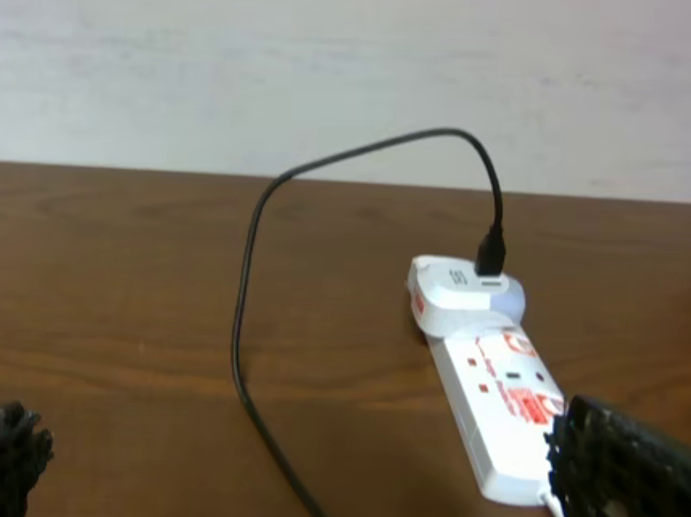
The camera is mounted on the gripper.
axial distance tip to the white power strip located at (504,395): 17.0 centimetres
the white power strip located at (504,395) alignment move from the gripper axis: Right by 12.5 centimetres, down by 12.6 centimetres
